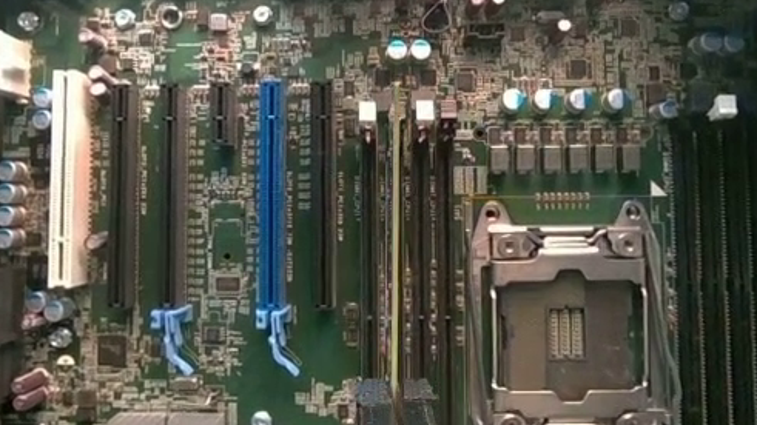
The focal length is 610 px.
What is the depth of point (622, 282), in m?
0.238
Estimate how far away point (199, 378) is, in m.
0.243
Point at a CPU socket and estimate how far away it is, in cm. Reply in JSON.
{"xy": [571, 345], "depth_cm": 23.8}
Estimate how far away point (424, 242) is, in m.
0.241
